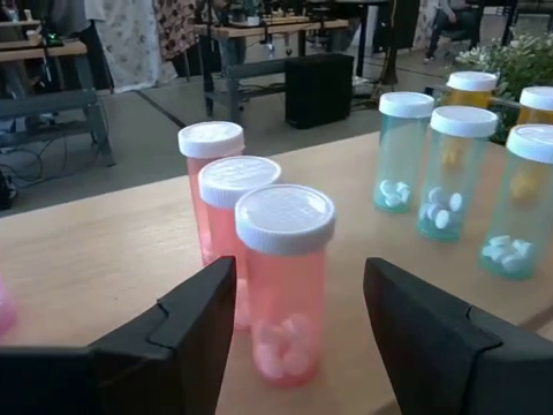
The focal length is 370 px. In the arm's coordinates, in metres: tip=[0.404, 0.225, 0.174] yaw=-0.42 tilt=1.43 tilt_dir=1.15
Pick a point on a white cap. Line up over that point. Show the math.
White cap: at (285, 212)
Spot straight below the gripper: (307, 275)
Error right in the picture ≈ -0.007 m
Error up in the picture ≈ -0.002 m
Picture right, in the arm's axes = (cos(yaw), sin(yaw)) = (cos(-0.42), sin(-0.42)) = (0.913, -0.408)
Picture up, in the arm's axes = (-sin(yaw), cos(yaw)) = (0.408, 0.913)
Move = error right * picture right + error up * picture up = -0.007 * (0.913, -0.408) + (-0.002) * (0.408, 0.913) = (-0.007, 0.001) m
Goal = tip + move = (0.404, 0.225) + (-0.007, 0.001) = (0.397, 0.226) m
Distance to move = sqrt((-0.007)^2 + 0.001^2) = 0.007 m
Lined up before the move (within 0.02 m)? 0.007 < 0.02, so yes
